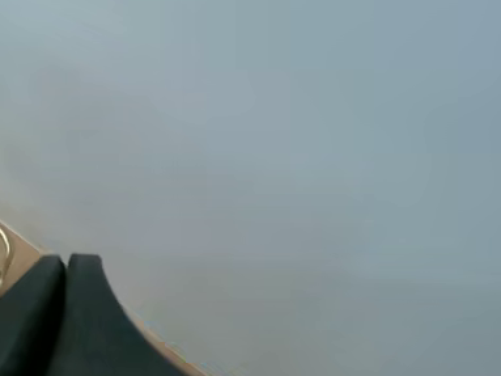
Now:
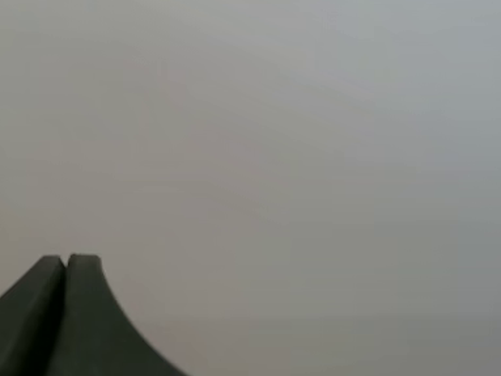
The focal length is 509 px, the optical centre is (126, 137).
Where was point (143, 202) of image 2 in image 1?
[331, 109]
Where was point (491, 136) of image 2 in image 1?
out of view
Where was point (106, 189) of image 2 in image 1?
[267, 91]
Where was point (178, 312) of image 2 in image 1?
[394, 273]
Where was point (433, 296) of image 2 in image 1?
out of view
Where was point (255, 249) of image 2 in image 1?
out of view
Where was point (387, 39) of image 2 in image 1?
out of view
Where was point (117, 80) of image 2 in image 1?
out of view
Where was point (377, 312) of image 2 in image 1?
out of view
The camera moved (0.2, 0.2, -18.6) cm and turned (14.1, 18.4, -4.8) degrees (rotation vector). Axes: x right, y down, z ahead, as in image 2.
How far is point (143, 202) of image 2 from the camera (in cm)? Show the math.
In image 1: (331, 109)
Lens distortion: small
With the camera's turn undone = (331, 109) rotated by (-14.1, -18.4, 4.8) degrees = (155, 244)
Shift in y = 244 - 202 = 42 px
Pixels from centre = 244 - 137 = 107 px
Depth = (focal length * move down - pixels from centre * move ahead) / shift = (509 * 0.2 - 107 * (-18.6)) / 42 = (101.8 - (-1990.2)) / 42 = 2092 / 42 = 49.8 cm
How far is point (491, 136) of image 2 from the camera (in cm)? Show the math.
In image 1: out of view, so can't triangulate
Depth: about 37.2 cm
